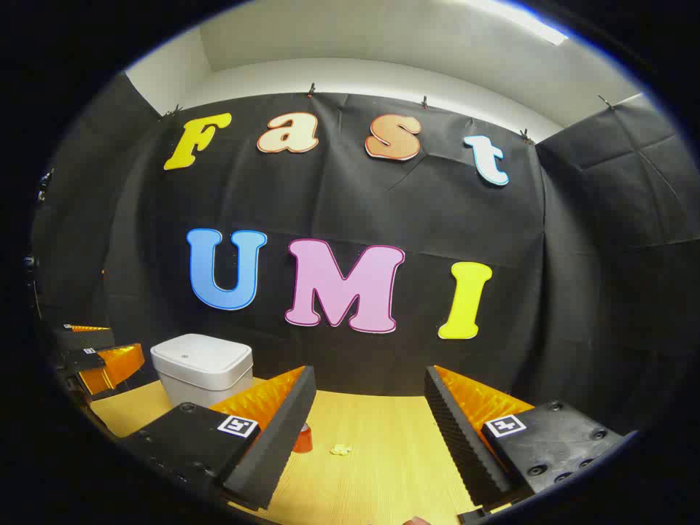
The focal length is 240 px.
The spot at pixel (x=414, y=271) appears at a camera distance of seventy centimetres.
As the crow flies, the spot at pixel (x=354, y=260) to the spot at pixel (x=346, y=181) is twenty-nine centimetres.
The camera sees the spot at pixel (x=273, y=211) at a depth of seventy-three centimetres.
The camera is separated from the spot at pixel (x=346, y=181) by seventy-two centimetres.
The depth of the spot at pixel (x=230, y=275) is seventy-one centimetres.
